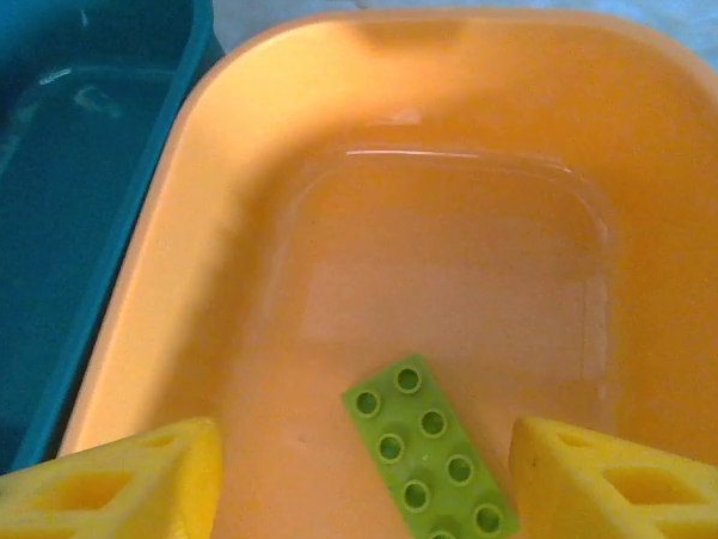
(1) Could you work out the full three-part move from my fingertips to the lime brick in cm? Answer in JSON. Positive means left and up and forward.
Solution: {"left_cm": -2.1, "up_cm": -5.3, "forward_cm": 4.1}
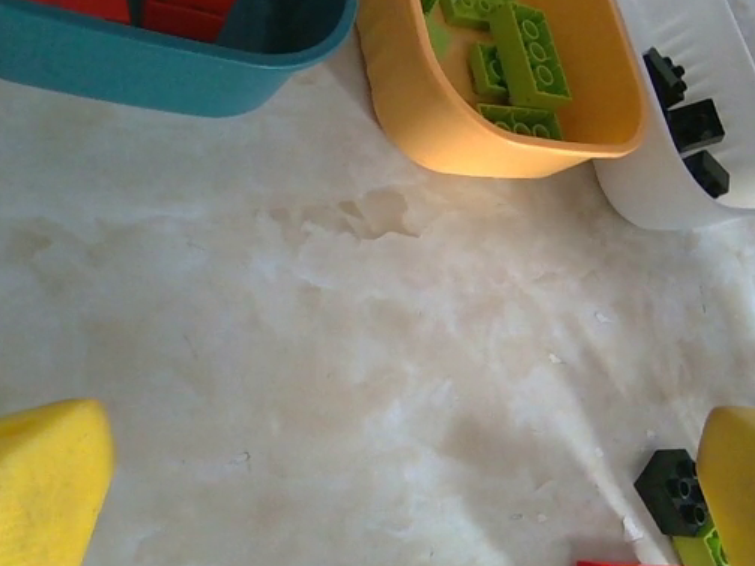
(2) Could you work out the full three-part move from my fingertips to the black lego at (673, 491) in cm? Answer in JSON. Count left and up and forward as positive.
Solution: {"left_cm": -14.7, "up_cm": -20.1, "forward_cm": 15.2}
